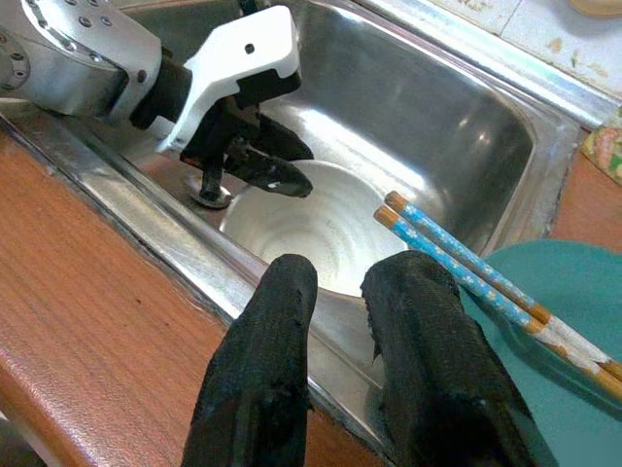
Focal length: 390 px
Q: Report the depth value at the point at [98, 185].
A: ~18.6 cm
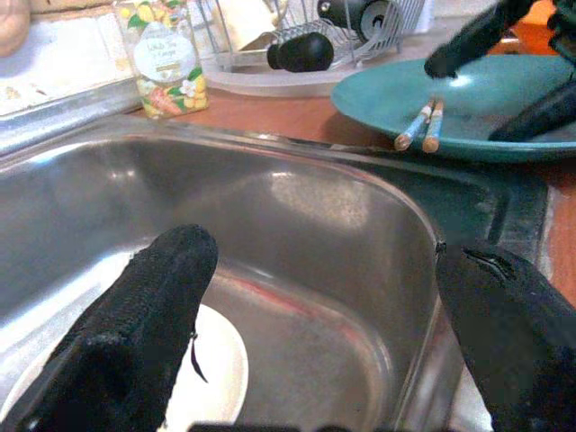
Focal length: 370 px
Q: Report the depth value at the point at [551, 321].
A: ~6.3 cm
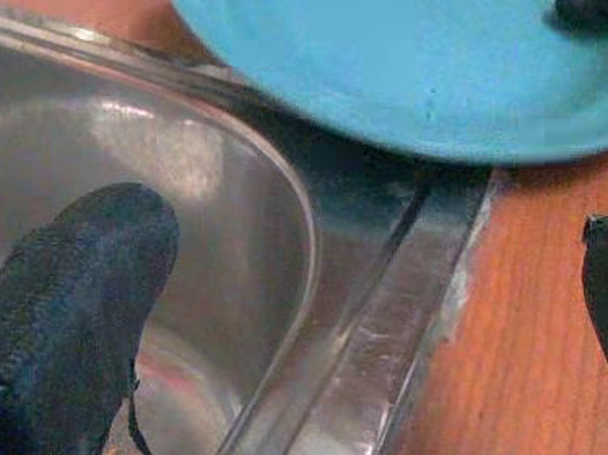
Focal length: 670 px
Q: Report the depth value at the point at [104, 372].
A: ~7.7 cm
